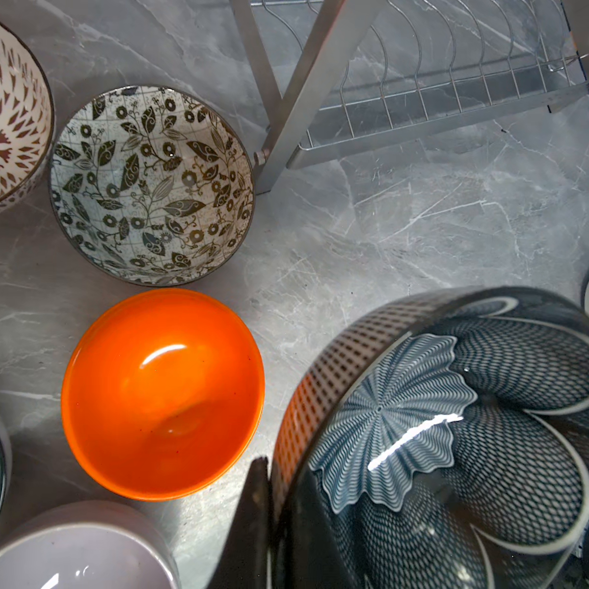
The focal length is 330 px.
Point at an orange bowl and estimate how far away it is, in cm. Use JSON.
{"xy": [163, 392], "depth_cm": 22.7}
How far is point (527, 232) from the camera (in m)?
0.361
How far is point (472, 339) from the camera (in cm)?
11.5
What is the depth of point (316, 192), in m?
0.292
